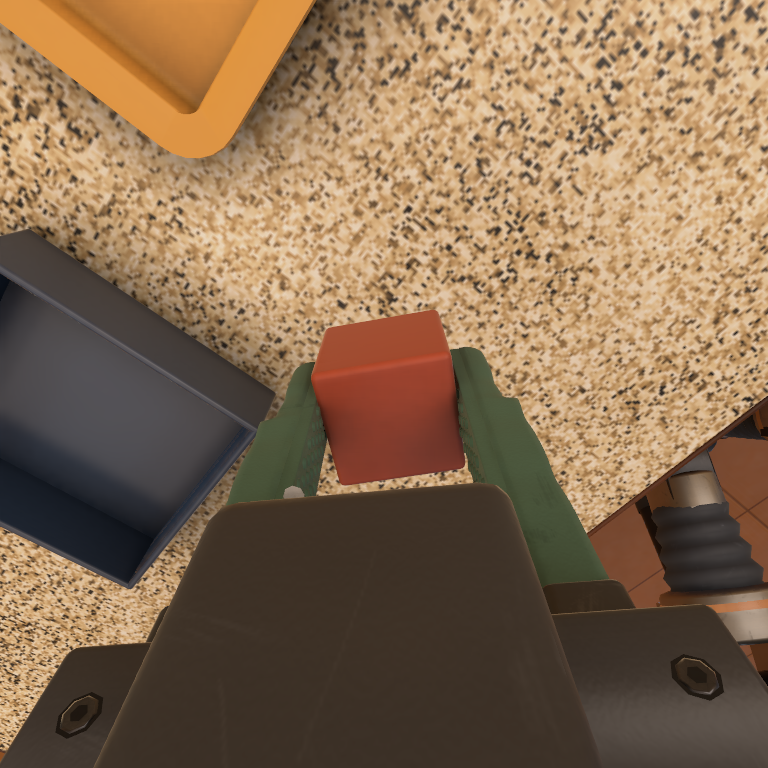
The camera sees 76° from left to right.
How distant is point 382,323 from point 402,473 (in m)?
0.050

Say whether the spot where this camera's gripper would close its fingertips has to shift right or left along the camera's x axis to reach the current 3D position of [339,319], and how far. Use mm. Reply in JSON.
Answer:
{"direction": "left", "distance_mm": 25}

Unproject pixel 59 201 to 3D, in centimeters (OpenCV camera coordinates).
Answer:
(-15.0, -8.4, 22.6)

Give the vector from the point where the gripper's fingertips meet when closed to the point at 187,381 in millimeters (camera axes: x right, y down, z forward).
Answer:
(-92, 1, 56)

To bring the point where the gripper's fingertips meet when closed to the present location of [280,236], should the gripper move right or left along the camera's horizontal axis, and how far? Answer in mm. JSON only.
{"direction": "left", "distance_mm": 51}

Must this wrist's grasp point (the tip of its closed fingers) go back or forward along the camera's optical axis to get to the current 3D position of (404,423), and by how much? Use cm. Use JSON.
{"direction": "back", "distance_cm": 2.6}

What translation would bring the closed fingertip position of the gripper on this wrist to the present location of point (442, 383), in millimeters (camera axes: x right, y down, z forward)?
(14, 2, -32)

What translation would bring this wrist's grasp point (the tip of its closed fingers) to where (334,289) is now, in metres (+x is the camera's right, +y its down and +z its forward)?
(-0.027, -0.045, 0.075)

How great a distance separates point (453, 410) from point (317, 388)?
3.9 cm

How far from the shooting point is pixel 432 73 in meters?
0.202

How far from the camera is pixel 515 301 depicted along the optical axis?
0.804 ft

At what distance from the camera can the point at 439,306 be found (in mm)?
247

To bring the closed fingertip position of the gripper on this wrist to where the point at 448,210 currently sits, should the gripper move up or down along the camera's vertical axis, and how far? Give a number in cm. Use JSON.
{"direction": "up", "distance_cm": 7.8}

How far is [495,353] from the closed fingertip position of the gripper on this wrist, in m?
0.106

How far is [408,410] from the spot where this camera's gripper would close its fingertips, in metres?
0.030

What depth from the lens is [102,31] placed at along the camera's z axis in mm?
193

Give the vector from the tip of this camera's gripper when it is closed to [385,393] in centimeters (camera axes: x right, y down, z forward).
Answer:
(-0.2, 0.5, -3.0)

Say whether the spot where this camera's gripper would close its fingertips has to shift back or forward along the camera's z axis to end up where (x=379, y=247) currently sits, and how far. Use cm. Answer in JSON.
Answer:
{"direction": "forward", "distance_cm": 6.5}

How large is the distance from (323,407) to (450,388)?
0.037m

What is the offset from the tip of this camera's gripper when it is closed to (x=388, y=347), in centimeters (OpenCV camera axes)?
(-0.1, -0.8, -2.5)
